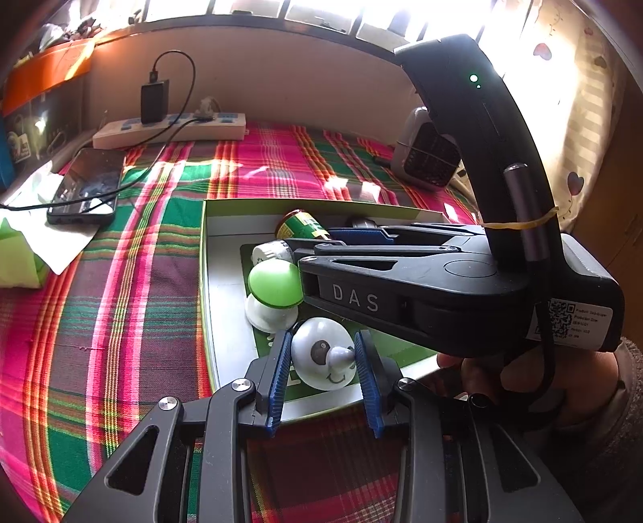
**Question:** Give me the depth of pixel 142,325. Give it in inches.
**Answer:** 4.8 inches.

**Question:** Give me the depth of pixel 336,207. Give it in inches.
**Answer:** 8.0 inches.

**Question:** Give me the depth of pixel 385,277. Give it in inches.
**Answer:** 2.8 inches.

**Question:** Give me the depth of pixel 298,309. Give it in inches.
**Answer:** 6.2 inches.

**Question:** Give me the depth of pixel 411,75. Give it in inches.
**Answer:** 2.3 inches.

